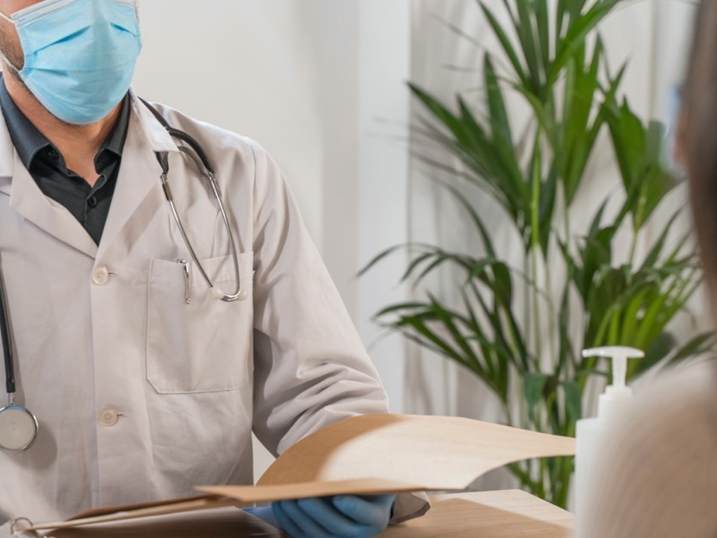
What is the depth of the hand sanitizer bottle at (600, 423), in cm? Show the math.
Endpoints: (625, 346), (575, 513)
Actual span ≈ 18.1 cm
Apparent span = √((625 - 575)² + (513 - 346)²) = 174 px
Focal length ≈ 1060 px
Distance from the camera = focal length · actual span / apparent span = 1060 · 18.1 / 174 = 110.3 cm
